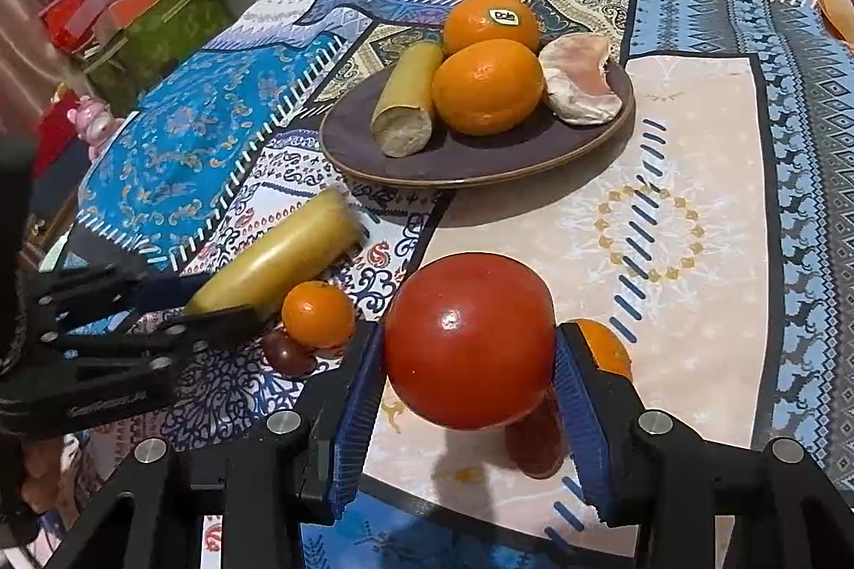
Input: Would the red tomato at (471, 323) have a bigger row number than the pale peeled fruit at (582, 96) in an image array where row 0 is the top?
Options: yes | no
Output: yes
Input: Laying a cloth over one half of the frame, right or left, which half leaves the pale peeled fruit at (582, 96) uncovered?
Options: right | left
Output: left
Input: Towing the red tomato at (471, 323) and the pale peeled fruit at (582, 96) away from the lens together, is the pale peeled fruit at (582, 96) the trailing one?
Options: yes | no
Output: no
